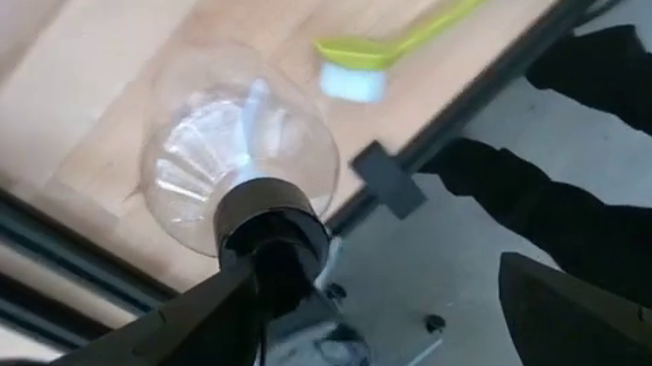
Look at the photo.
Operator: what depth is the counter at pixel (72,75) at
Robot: 25.3 cm.
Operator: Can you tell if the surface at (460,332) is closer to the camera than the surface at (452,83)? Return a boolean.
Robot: False
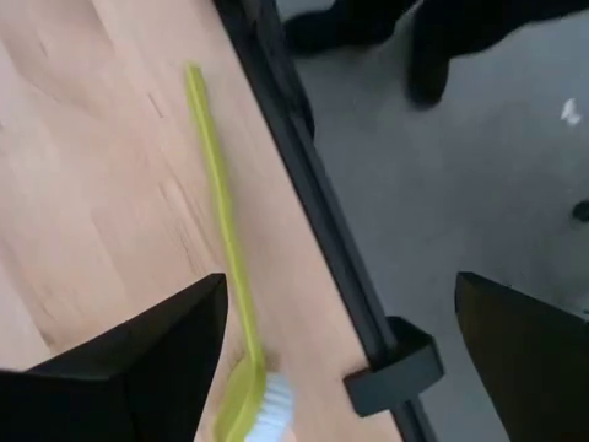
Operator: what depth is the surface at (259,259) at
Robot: 22.5 cm.
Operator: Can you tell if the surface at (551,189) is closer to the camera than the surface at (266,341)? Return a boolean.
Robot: False
